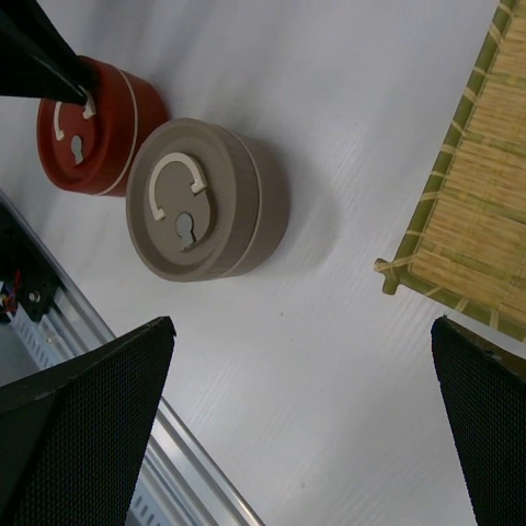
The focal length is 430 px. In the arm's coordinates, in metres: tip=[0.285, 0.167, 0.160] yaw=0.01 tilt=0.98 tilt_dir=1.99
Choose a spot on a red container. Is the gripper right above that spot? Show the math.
Red container: pixel (106, 136)
Spot straight below the gripper: (419, 297)
Error right in the picture ~ -0.235 m
Error up in the picture ~ 0.122 m
Picture right, in the arm's axes = (cos(yaw), sin(yaw)) = (cos(0.01), sin(0.01)) = (1.000, 0.010)
Picture up, in the arm's axes = (-sin(yaw), cos(yaw)) = (-0.010, 1.000)
Move = error right * picture right + error up * picture up = -0.235 * (1.000, 0.010) + 0.122 * (-0.010, 1.000) = (-0.236, 0.120) m
Goal = tip + move = (0.285, 0.167) + (-0.236, 0.120) = (0.049, 0.287) m
Distance to move = sqrt((-0.236)**2 + 0.120**2) = 0.265 m
Lined up (within 0.02 m)? 0.265 >= 0.02, so no
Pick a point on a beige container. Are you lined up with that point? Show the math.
Beige container: pixel (206, 191)
Spot straight below the gripper: (419, 297)
Error right in the picture ~ -0.128 m
Error up in the picture ~ 0.070 m
Picture right, in the arm's axes = (cos(yaw), sin(yaw)) = (cos(0.01), sin(0.01)) = (1.000, 0.010)
Picture up, in the arm's axes = (-sin(yaw), cos(yaw)) = (-0.010, 1.000)
Move = error right * picture right + error up * picture up = -0.128 * (1.000, 0.010) + 0.070 * (-0.010, 1.000) = (-0.129, 0.069) m
Goal = tip + move = (0.285, 0.167) + (-0.129, 0.069) = (0.156, 0.236) m
Distance to move = sqrt((-0.129)**2 + 0.069**2) = 0.146 m
Lined up (within 0.02 m)? 0.146 >= 0.02, so no
